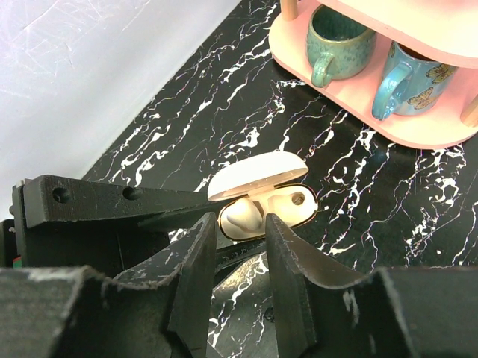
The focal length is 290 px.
range to the light blue mug near (415, 80) from gripper tips - 33 cm
tool tip to the teal ceramic mug near (340, 44) along axis - 32 cm
lateral correction for the teal ceramic mug near (340, 44) - right
the cream-white charging case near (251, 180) depth from viewpoint - 14 cm
